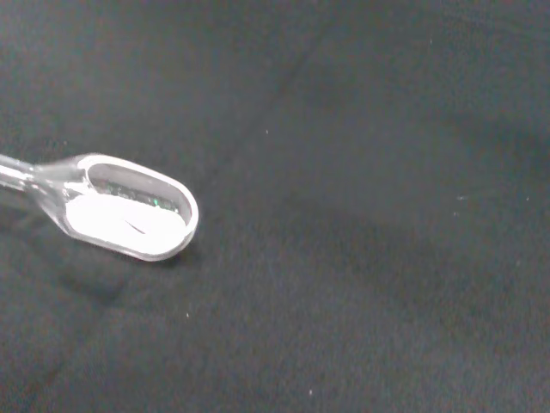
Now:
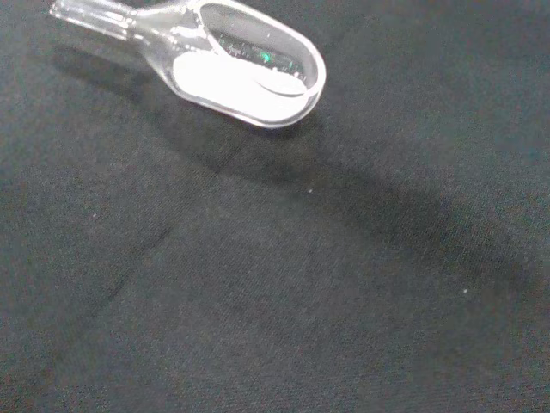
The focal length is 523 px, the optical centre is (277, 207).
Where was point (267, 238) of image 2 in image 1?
[148, 364]
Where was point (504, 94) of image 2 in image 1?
[348, 217]
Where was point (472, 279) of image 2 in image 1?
[316, 384]
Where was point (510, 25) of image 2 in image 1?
[356, 156]
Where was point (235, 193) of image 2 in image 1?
[121, 323]
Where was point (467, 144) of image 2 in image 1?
[317, 263]
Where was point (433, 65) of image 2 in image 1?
[293, 195]
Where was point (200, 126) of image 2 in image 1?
[92, 263]
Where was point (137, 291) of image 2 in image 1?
out of view
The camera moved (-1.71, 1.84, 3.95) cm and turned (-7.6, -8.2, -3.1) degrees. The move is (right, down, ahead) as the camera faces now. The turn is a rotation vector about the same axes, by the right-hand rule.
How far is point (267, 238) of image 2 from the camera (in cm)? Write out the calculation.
In image 1: (148, 364)
Lens distortion: small
Without the rotation = (148, 364) rotated by (7.6, 8.2, 3.1) degrees = (222, 283)
Disparity in x = 222 − 267 = -45 px
Pixels from centre = 222 − 277 = -55 px
Depth = (focal length × move right − pixels from centre × move ahead) ÷ disparity = (523 × (-1.71) − (-55) × 3.95) ÷ (-45) = (-894.33 − (-217.25)) ÷ (-45) = -677.08 ÷ (-45) = 15.0 cm
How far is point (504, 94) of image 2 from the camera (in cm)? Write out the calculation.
In image 1: (348, 217)
Lens distortion: small
Without the rotation = (348, 217) rotated by (7.6, 8.2, 3.1) degrees = (428, 153)
Disparity in x = 428 − 504 = -76 px
Pixels from centre = 428 − 277 = 151 px
Depth = (focal length × move right − pixels from centre × move ahead) ÷ disparity = (523 × (-1.71) − 151 × 3.95) ÷ (-76) = (-894.33 − 596.45) ÷ (-76) = -1490.78 ÷ (-76) = 19.6 cm
